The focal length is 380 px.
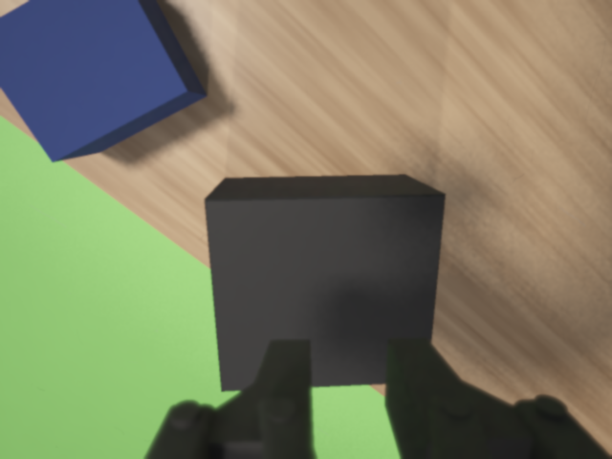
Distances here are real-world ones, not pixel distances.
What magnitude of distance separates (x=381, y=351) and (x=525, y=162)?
12.0cm

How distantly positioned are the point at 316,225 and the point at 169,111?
0.08 metres

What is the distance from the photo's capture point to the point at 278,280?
0.15 m

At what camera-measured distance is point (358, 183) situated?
0.17 meters

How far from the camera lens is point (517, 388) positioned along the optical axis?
230 millimetres

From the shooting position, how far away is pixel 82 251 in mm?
192

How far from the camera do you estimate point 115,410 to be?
0.721 feet

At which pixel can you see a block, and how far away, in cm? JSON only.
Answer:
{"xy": [92, 72], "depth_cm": 13.4}

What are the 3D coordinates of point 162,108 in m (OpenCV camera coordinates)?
(-0.055, -0.046, 0.147)

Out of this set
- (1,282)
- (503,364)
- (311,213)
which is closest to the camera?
(311,213)

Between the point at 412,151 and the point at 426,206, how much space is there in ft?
0.18

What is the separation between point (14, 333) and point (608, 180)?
0.32 m

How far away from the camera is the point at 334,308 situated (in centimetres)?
15.1

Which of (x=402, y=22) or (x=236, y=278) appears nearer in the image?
(x=236, y=278)

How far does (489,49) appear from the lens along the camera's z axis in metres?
0.17

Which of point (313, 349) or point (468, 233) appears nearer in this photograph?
point (313, 349)

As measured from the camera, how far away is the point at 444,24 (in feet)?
0.56

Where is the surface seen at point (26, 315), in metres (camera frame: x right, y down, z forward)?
(-0.146, 0.045, 0.200)

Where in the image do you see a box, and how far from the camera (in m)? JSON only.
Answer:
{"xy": [321, 271], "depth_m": 0.146}
